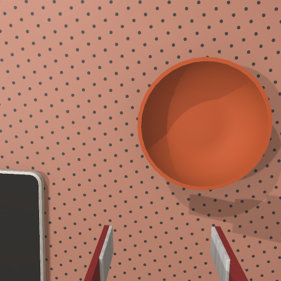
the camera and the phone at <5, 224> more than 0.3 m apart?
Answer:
No.
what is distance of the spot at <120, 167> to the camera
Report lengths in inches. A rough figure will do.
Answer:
About 9 in.
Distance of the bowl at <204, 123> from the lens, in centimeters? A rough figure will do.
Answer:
About 21 cm.
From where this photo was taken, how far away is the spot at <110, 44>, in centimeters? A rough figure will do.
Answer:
About 21 cm.
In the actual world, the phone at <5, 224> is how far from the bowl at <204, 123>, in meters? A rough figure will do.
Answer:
About 0.21 m.
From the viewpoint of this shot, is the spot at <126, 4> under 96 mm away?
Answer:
No.
